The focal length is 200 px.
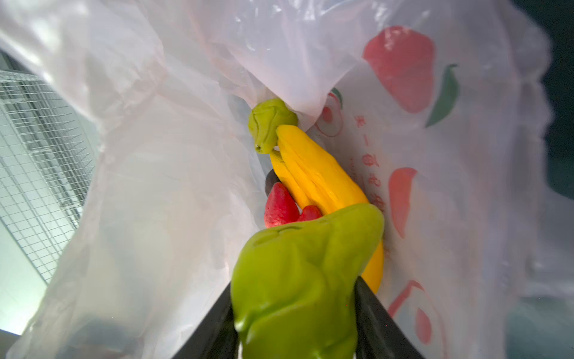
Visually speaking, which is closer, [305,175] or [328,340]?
[328,340]

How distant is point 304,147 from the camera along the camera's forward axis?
20.3cm

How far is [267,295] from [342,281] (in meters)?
0.030

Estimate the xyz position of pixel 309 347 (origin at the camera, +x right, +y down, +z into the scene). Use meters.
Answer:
(0.007, 0.053, 0.068)

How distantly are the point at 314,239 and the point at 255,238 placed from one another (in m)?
0.025

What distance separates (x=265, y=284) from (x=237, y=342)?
32 mm

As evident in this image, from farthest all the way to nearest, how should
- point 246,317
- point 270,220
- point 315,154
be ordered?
point 270,220
point 315,154
point 246,317

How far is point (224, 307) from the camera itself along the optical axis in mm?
76

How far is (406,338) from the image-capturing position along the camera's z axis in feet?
0.210

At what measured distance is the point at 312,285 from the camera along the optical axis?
0.239 ft

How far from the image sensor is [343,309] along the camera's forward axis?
2.90 inches

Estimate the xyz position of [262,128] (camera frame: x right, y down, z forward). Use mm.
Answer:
(-31, -57, 249)

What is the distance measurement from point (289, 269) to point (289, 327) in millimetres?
17

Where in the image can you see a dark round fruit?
(270, 185)

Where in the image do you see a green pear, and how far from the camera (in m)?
(304, 255), 0.079 m

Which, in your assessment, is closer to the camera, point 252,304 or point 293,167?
point 252,304

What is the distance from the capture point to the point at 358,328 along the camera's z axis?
0.273 feet

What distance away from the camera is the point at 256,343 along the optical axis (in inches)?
2.57

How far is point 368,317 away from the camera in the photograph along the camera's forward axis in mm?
74
